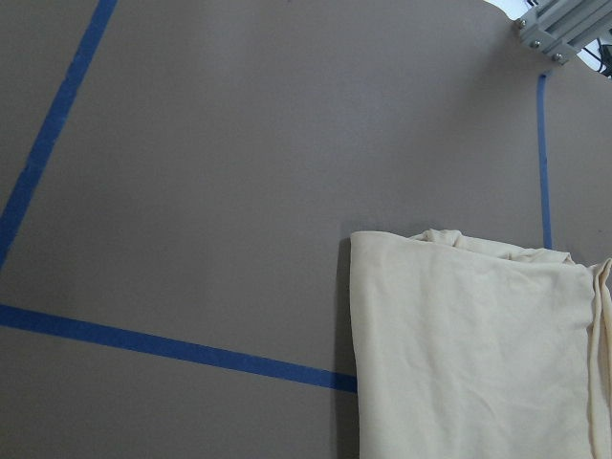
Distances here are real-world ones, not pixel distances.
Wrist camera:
* **distance from the spot at pixel <97, 295> to the spot at pixel <393, 360>:** 7.3 inches
* **the spot at pixel <461, 69> depth value:** 16.5 inches
* **the spot at pixel <414, 81> → the spot at pixel <44, 236> length:** 12.2 inches
* **Euclidean the spot at pixel <313, 380>–the spot at pixel <500, 40>:** 15.5 inches
